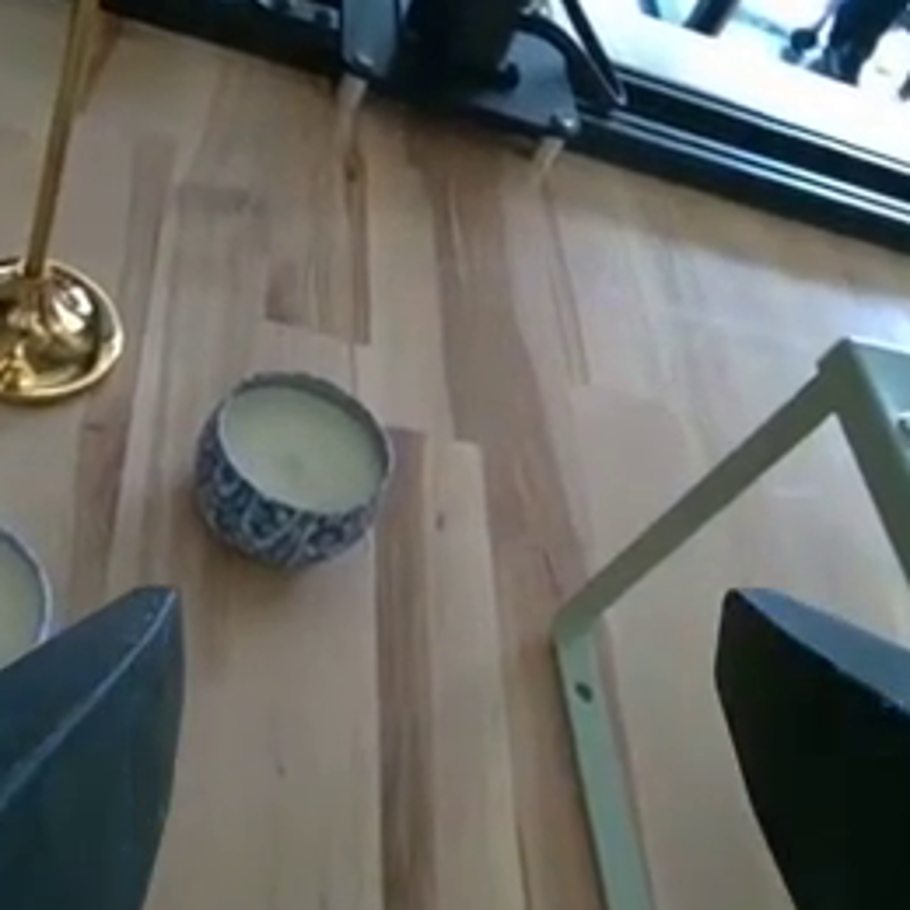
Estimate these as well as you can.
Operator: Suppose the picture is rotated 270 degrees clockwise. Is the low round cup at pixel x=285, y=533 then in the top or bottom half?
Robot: Bottom.
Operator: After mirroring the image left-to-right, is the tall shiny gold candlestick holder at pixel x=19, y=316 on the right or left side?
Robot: Right.
